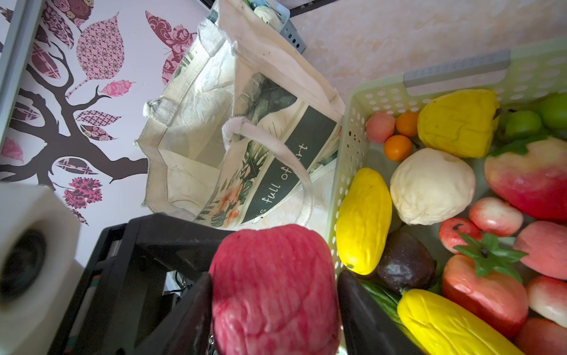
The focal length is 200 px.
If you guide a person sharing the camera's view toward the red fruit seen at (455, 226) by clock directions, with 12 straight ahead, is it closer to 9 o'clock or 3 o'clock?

3 o'clock

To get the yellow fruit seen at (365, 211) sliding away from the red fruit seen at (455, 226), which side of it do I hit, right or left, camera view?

right

